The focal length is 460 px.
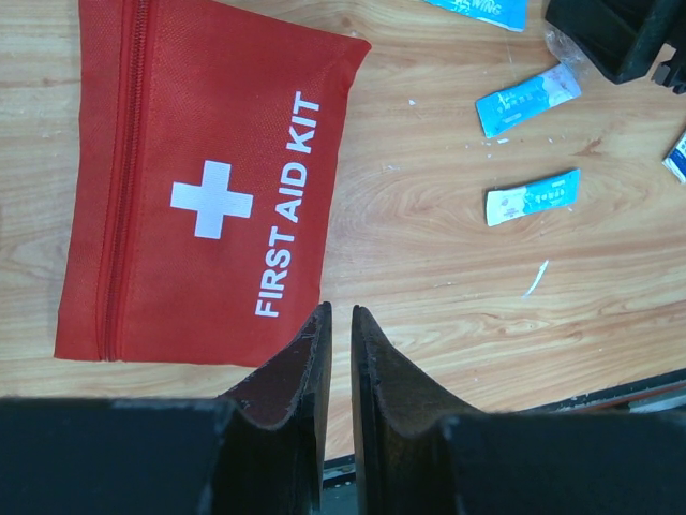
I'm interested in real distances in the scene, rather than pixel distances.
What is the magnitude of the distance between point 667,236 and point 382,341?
1.192 ft

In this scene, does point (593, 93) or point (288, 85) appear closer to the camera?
point (288, 85)

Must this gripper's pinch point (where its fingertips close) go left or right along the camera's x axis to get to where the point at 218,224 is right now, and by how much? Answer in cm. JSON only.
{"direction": "left", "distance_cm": 5.9}

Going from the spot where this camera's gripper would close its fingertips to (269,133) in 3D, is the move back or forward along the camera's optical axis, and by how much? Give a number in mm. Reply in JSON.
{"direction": "forward", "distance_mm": 67}

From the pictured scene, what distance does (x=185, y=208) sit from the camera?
21.4cm

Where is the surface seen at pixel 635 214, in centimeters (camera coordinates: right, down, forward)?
(22.5, -3.3, 35.4)

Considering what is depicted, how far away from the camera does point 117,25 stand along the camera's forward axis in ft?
0.636

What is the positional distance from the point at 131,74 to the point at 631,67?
240 mm

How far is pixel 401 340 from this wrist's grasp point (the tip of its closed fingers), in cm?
17.7

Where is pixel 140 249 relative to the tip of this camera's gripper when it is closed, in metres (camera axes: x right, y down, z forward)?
(-0.093, -0.023, 0.065)

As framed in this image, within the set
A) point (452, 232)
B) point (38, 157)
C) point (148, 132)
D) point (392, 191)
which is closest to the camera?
point (148, 132)

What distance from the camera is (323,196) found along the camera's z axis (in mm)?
239

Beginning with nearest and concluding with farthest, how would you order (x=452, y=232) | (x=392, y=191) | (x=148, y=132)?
(x=148, y=132)
(x=392, y=191)
(x=452, y=232)

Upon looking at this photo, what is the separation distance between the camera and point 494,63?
287 mm

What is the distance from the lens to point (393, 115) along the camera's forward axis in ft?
0.906

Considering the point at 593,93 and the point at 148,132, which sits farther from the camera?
the point at 593,93

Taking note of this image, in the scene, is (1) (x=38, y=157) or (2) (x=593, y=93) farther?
(2) (x=593, y=93)

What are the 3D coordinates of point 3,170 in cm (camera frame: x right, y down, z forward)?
(-16.4, -4.2, 22.3)

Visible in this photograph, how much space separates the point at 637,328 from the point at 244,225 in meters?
0.346

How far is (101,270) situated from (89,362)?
0.236 feet

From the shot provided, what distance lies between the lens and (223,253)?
227mm

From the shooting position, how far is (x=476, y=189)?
306 millimetres

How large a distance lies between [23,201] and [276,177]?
0.127m

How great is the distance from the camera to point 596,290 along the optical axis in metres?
0.362

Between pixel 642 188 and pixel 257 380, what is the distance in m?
0.366

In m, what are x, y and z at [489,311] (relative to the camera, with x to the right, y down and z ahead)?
(0.106, 0.039, 0.334)

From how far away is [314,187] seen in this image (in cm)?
23.3
